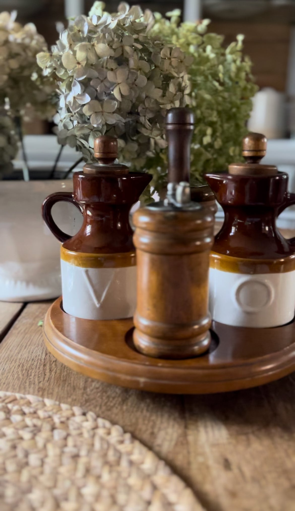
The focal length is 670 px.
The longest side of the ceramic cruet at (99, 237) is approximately 153 millimetres.
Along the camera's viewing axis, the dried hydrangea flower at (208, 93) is 769 millimetres out.
